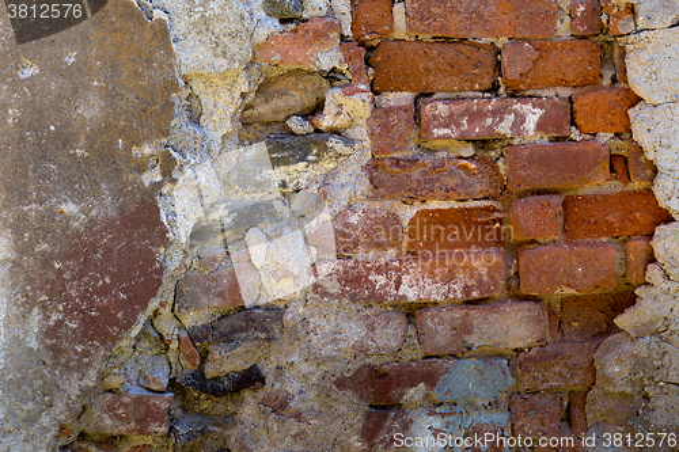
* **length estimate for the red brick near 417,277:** 23 cm
